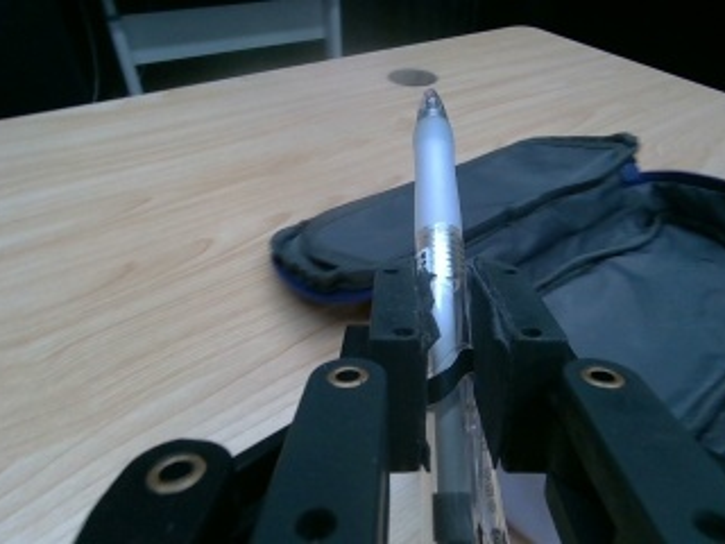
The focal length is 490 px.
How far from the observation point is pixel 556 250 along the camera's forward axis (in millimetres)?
254

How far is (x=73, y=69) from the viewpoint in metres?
1.192

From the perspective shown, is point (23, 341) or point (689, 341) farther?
point (23, 341)

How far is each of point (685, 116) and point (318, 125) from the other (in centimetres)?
32.8

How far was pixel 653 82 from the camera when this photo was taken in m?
0.482

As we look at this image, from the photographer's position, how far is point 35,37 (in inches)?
43.00

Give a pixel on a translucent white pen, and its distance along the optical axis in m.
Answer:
[438,216], 0.115 m

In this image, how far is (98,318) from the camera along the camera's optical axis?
245mm

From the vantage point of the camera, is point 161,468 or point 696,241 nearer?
point 161,468

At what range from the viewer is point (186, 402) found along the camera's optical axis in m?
0.208

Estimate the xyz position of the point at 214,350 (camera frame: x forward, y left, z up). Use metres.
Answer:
(0.228, 0.067, -0.035)

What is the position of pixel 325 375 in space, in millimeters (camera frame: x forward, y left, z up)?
(71, 5, -15)

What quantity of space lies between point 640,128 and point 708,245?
0.590 feet

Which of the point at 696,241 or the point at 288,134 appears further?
the point at 288,134

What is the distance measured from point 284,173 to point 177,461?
0.304 m

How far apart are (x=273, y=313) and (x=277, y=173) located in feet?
0.450

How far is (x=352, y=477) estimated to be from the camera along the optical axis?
5.3 cm

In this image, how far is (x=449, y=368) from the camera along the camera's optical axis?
0.092 metres
